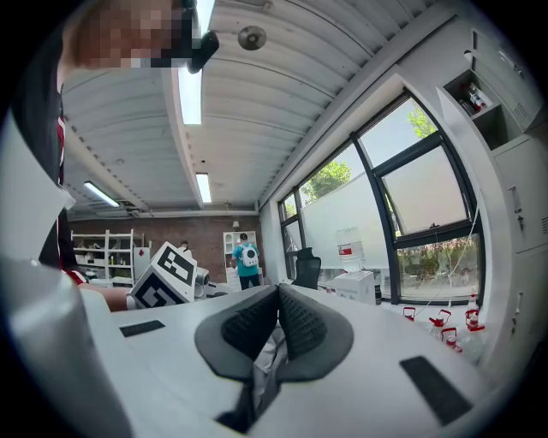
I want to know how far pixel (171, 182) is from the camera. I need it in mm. 2813 mm.
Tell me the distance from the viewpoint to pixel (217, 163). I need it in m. 2.546 m.
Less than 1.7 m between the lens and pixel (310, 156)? No.
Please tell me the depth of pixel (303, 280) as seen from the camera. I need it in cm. 202.2 cm.
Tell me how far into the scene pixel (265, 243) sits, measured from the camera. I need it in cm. 487.9 cm.
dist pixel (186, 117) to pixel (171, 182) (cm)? 251.5 cm.
